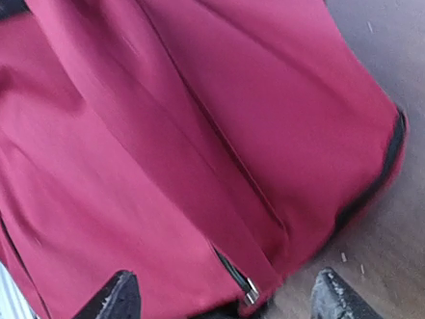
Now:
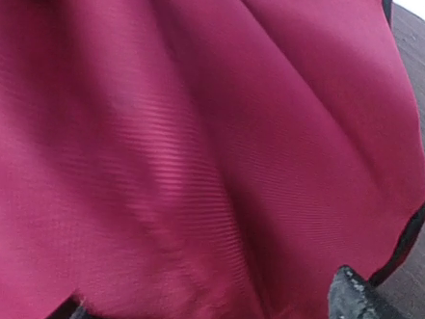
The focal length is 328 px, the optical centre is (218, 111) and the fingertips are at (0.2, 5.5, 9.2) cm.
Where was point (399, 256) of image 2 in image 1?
[388, 172]
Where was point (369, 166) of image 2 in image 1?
[340, 101]
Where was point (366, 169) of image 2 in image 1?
[338, 103]
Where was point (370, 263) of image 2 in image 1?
[364, 174]
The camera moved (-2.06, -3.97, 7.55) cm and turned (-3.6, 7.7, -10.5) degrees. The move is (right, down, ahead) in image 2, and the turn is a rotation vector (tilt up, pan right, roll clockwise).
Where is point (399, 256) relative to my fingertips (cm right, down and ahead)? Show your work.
In image 1: (388, 172)
Lens distortion: too large to triangulate
Depth ≈ 19.2 cm
Right of the camera ≈ 12.8 cm
Down from the camera ≈ 10.3 cm
From the fingertips = (right, down, depth) - fingertips = (12.8, 10.3, 19.2) - (0.2, 5.5, 9.2) = (12.6, 4.8, 10.0) cm
Between the fingers? no
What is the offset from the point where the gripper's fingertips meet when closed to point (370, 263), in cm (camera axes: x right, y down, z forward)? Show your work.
In image 1: (364, 174)
Lens distortion: too large to triangulate
Depth ≈ 16.5 cm
Right of the camera ≈ 9.0 cm
Down from the camera ≈ 9.0 cm
From the fingertips = (right, down, depth) - fingertips = (9.0, 9.0, 16.5) - (0.2, 5.5, 9.2) = (8.8, 3.5, 7.3) cm
Between the fingers? no
